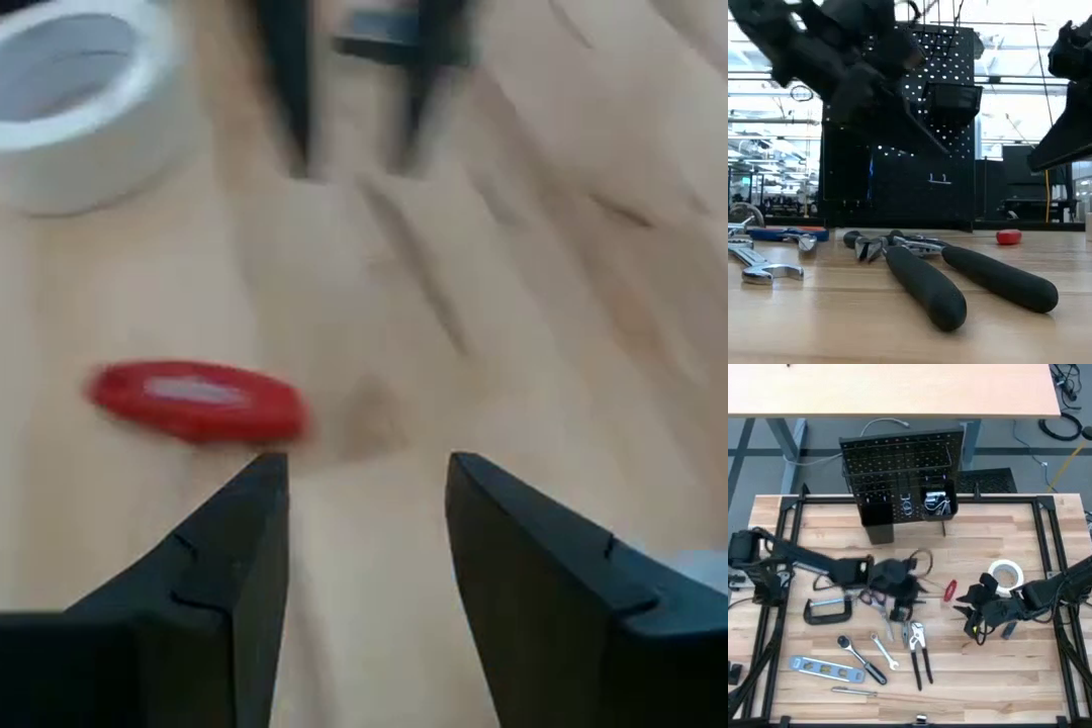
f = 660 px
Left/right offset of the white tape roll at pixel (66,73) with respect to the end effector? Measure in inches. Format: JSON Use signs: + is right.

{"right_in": -5.4}

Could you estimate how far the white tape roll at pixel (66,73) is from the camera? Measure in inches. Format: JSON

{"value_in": 12.4}

